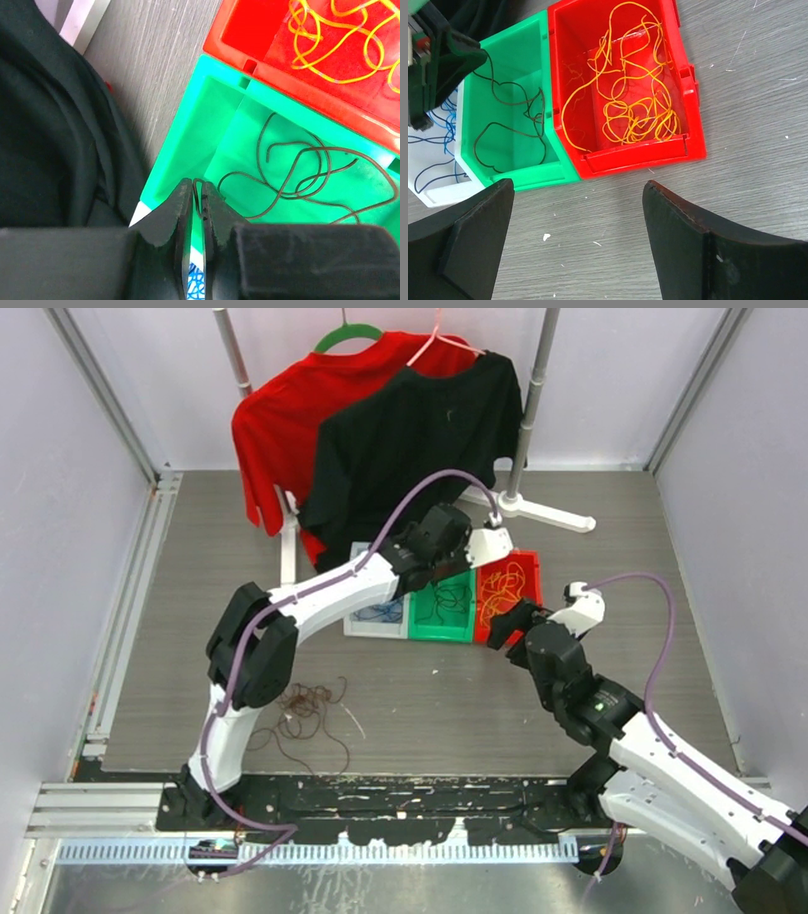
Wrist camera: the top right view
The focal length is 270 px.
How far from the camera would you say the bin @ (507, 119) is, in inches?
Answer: 13.9 inches.
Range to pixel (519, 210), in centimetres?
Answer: 33.1 centimetres.
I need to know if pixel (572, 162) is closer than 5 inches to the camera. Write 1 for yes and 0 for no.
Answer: 0
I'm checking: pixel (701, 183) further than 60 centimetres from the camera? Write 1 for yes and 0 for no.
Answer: 0
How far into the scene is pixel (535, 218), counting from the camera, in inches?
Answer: 12.6 inches.
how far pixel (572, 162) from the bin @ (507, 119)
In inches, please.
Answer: 5.7 inches.
